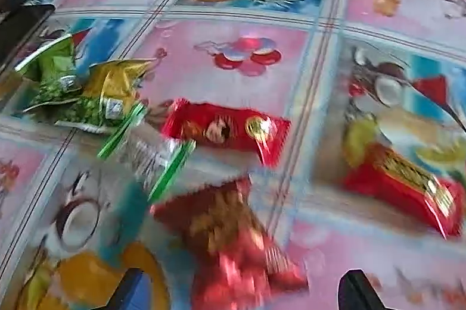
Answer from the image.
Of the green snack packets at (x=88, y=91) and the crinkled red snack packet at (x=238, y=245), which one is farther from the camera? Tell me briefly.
The green snack packets is further.

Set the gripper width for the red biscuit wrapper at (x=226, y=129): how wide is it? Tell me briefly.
Looks like 24 mm.

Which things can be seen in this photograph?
The photograph shows several red wrapped packets, some green and gold packets, a clear or whitish packet with green ends, a patterned surface, a dark object in the upper left corner, and two dark tips at the bottom edge.

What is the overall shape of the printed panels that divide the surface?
The printed panels are four-sided and roughly rectangular.

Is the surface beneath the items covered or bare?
The surface is covered with a patterned covering.

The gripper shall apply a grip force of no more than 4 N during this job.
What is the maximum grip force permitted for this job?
4 N

